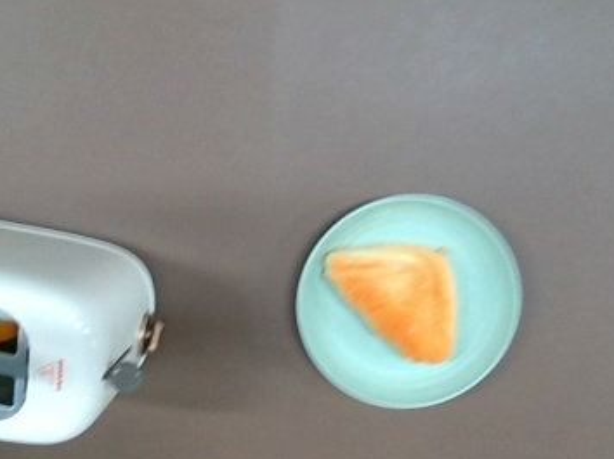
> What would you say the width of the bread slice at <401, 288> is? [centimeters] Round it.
around 10 centimeters
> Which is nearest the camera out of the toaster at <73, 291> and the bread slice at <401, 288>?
the toaster
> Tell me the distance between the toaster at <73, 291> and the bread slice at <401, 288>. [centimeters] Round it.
around 27 centimeters
